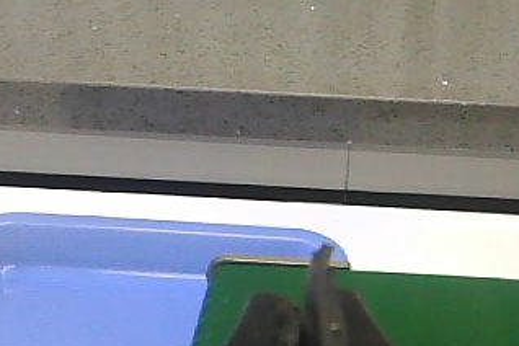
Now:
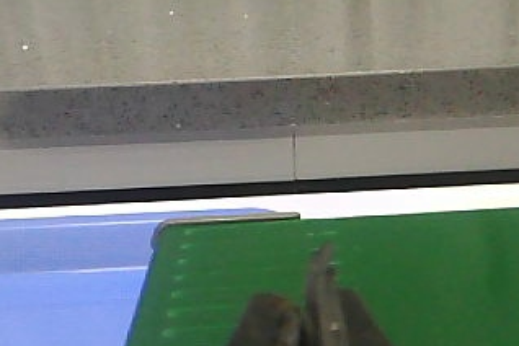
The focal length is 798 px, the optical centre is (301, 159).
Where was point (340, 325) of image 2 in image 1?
on the gripper
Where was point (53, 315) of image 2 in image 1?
[107, 321]
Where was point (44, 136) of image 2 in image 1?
[108, 128]
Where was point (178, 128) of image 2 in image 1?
[237, 133]
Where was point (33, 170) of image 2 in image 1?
[95, 157]
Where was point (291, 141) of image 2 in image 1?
[346, 153]
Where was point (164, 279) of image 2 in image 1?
[217, 327]
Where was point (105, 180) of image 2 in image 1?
[162, 172]
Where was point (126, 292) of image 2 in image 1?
[177, 303]
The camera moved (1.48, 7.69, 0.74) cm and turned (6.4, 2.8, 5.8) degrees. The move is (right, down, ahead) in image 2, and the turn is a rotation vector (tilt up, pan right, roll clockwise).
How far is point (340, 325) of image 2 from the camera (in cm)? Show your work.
Match in image 1: it moves with the camera, so can't triangulate
Depth ≈ 10.2 cm
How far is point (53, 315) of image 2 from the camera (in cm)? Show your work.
Match in image 1: (107, 321)
Lens distortion: small
Without the rotation = (107, 321) rotated by (-6.4, -2.8, -5.8) degrees = (81, 441)
Parallax in y = 441 − 315 = 126 px
Pixels from centre = 441 − 159 = 282 px
Depth = (focal length × move down − pixels from centre × move ahead) ÷ parallax = (798 × 7.69 − 282 × 0.74) ÷ 126 = (6136.62 − 208.68) ÷ 126 = 5927.94 ÷ 126 = 47.0 cm
